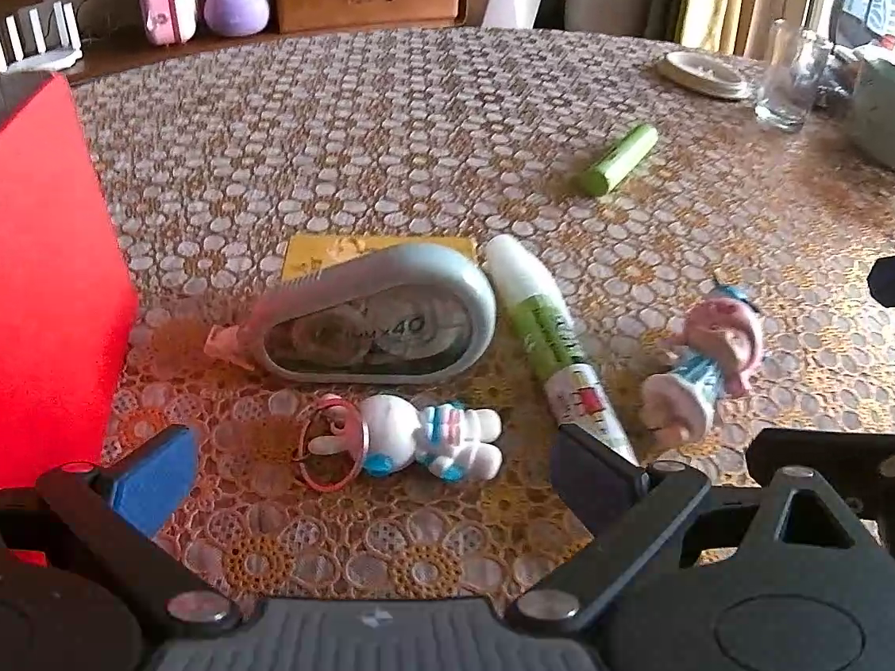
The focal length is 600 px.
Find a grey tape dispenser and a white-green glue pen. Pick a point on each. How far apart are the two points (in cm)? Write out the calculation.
Grey tape dispenser: at (404, 314), depth ≈ 18.7 cm
White-green glue pen: at (528, 292), depth ≈ 21.8 cm
Offset in the image plane ≈ 4.9 cm
Depth offset = 21.8 - 18.7 = 3.1 cm
Distance = √(offset in the image plane² + depth offset²) = √(4.9² + 3.1²) = 5.8 cm
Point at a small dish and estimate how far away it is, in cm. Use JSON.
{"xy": [691, 70], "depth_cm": 42.1}
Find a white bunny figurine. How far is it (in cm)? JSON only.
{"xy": [449, 439], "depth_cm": 17.2}
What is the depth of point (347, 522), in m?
0.17
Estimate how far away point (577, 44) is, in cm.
48.3
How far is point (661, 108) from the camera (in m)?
0.39
